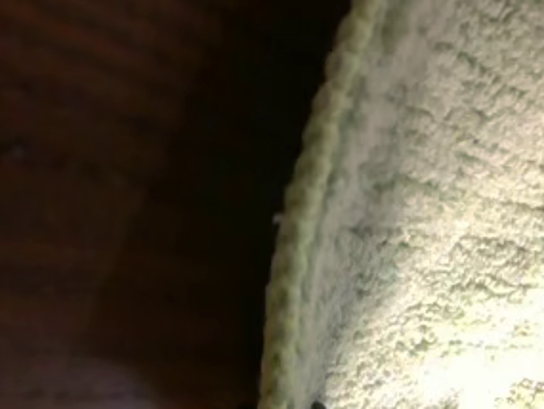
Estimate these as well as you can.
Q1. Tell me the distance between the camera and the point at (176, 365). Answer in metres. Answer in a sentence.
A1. The point at (176, 365) lies at roughly 0.085 metres from the camera.

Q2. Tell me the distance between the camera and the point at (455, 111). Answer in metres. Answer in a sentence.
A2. The point at (455, 111) lies at roughly 0.086 metres from the camera.

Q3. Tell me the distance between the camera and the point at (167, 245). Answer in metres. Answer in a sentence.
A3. The point at (167, 245) lies at roughly 0.071 metres from the camera.

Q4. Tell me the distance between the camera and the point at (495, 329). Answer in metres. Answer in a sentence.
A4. The point at (495, 329) lies at roughly 0.139 metres from the camera.

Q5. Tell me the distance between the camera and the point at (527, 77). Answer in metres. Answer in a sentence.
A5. The point at (527, 77) lies at roughly 0.091 metres from the camera.

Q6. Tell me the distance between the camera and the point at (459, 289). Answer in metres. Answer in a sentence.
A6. The point at (459, 289) lies at roughly 0.117 metres from the camera.

